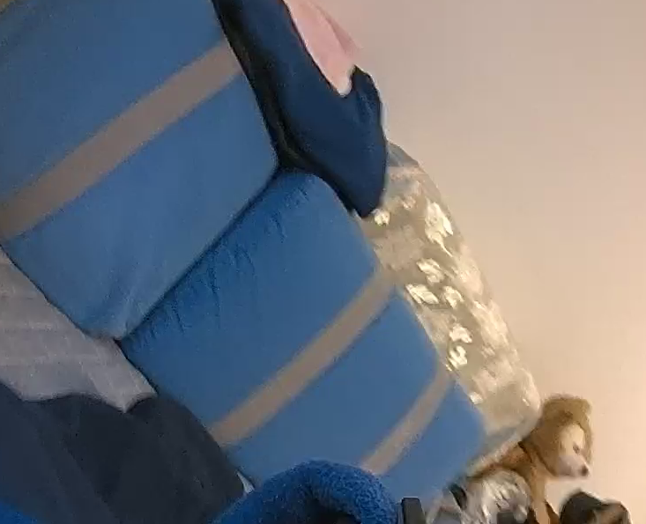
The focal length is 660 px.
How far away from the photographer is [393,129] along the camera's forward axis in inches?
44.14

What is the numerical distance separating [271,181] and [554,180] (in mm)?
669

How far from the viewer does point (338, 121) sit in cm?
80.9

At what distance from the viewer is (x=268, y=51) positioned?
2.326ft

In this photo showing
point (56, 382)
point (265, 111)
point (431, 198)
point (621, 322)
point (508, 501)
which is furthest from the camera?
point (621, 322)

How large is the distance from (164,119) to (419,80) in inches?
22.11

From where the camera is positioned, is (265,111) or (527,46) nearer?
(265,111)

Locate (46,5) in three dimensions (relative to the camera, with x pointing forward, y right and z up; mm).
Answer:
(539, -256, 244)

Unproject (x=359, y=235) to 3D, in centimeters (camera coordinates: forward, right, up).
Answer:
(86.9, 4.7, 3.5)

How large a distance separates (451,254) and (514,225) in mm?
281

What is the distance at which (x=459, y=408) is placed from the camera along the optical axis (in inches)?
40.42

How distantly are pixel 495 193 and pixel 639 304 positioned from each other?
0.513 meters

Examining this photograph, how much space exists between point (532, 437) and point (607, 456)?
1.381ft

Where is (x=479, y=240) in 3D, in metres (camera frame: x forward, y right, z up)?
(1.259, 0.303, 0.045)

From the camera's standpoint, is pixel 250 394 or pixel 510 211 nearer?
pixel 250 394

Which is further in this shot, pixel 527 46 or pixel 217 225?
pixel 527 46

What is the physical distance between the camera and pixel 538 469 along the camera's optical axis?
134.9 cm

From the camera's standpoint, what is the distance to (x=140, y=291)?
712mm

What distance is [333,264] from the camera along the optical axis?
0.834m

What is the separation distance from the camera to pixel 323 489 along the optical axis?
0.398ft

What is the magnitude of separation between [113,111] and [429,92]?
633 millimetres

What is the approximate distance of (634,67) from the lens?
115.3 cm

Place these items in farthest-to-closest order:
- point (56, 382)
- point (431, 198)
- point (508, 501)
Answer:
point (508, 501), point (431, 198), point (56, 382)
